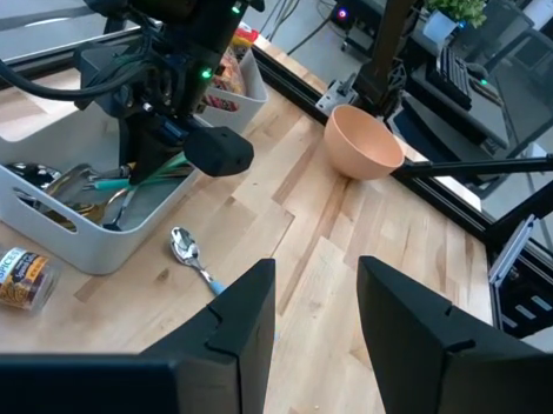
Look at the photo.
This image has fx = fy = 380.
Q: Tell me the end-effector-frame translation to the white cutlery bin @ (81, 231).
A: 16.8 cm left, then 6.4 cm down, then 17.4 cm forward
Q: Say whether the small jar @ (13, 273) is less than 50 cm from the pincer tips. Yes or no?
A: Yes
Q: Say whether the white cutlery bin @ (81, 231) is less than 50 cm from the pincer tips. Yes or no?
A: Yes
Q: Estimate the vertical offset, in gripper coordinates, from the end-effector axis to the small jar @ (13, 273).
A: 8.6 cm down
